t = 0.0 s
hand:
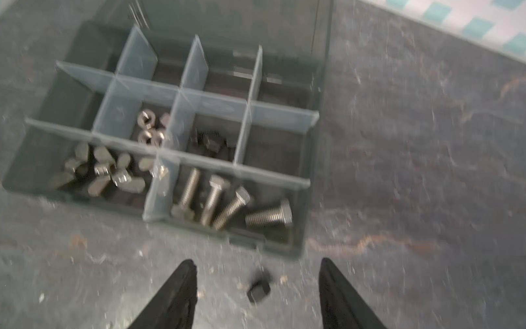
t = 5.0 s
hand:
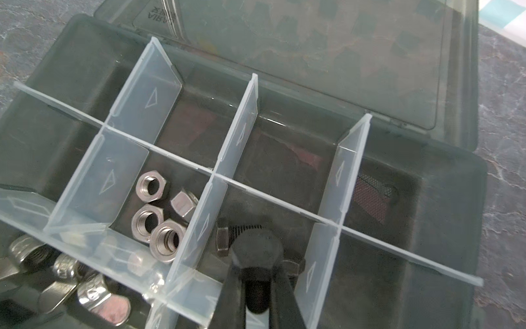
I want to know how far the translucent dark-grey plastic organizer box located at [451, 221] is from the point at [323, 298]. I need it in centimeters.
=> Roughly 9.7 cm.
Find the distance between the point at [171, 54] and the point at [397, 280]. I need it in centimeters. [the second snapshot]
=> It comes to 22.2 cm.
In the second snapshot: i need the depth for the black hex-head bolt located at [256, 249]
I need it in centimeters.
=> Approximately 8.5 cm.
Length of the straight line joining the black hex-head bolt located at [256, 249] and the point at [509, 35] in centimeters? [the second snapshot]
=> Best guess: 34.1 cm.
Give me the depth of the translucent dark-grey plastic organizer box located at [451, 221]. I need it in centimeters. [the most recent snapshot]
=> The depth is 14.2 cm.
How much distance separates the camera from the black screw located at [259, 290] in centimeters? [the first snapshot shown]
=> Depth: 21.9 cm.
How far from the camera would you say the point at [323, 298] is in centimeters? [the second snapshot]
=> It's 11.1 cm away.
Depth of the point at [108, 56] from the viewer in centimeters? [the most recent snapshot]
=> 18.7 cm.
